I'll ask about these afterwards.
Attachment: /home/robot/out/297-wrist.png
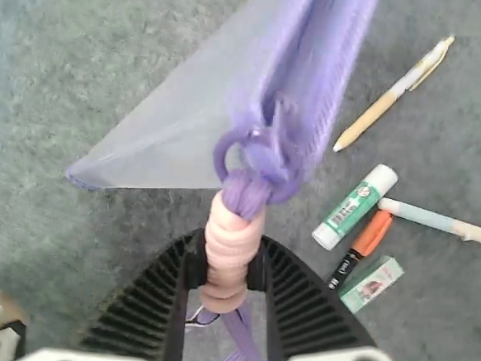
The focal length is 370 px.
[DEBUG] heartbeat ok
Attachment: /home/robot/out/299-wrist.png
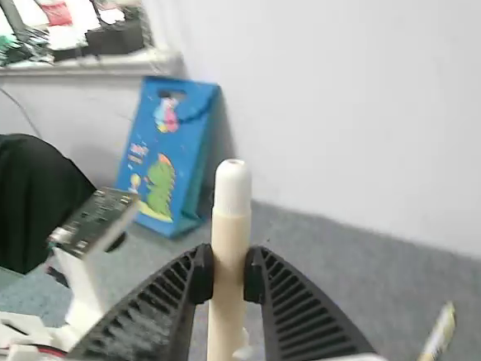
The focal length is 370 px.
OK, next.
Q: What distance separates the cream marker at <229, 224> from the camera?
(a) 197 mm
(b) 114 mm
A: b
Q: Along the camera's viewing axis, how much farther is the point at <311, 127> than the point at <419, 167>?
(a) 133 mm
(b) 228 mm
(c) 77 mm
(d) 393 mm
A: c
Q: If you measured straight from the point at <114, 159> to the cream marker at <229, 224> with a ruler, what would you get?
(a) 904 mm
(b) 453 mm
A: a
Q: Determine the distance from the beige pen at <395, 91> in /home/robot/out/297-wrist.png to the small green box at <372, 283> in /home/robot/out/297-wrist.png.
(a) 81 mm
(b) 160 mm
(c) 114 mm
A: b
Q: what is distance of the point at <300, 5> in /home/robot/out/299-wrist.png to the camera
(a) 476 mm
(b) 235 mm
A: a
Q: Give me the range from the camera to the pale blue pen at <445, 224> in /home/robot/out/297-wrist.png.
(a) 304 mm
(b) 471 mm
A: a
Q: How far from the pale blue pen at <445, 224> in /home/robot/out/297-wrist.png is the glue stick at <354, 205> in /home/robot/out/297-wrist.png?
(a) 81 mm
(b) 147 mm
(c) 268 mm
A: a
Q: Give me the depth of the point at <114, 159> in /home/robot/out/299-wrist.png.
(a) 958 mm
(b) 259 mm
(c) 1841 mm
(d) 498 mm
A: a
